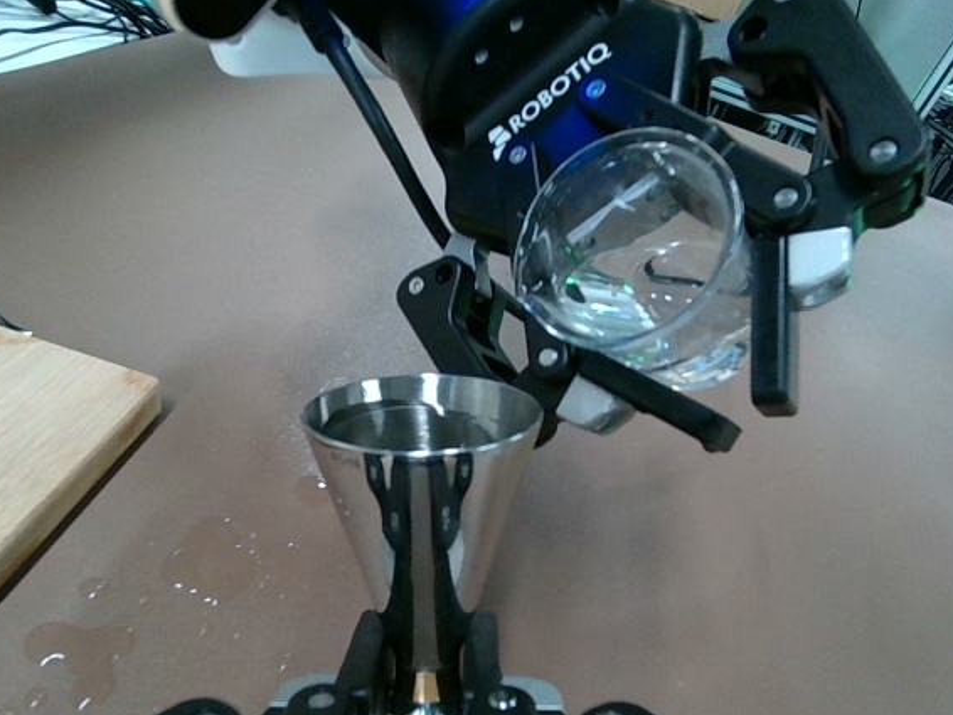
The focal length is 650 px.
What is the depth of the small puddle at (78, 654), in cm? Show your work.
True size ~ 2.5 cm
Edges: (77, 705), (80, 626)
Apparent size = sqrt((80 - 77)**2 + (705 - 626)**2) = 79 px
Depth = focal length * true size / apparent size = 650 * 2.5 / 79 = 20.6 cm
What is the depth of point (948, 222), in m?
0.991
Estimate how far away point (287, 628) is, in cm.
23.0
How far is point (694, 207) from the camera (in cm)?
15.8
